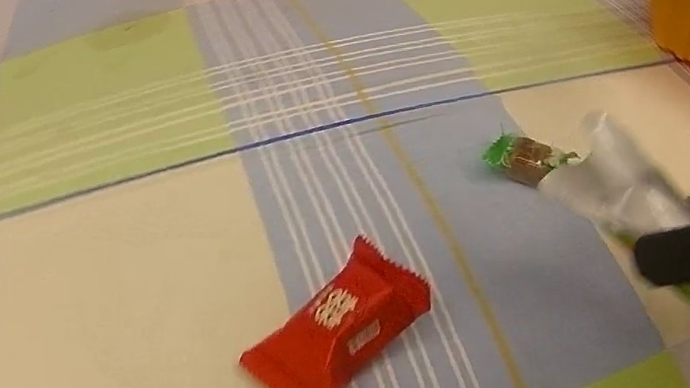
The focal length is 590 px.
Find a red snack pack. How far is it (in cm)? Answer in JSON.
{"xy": [338, 328], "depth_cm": 19.8}
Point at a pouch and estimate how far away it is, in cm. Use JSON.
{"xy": [619, 194], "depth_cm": 18.0}
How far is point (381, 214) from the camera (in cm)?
26.3
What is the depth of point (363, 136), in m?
0.30
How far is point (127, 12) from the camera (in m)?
0.42
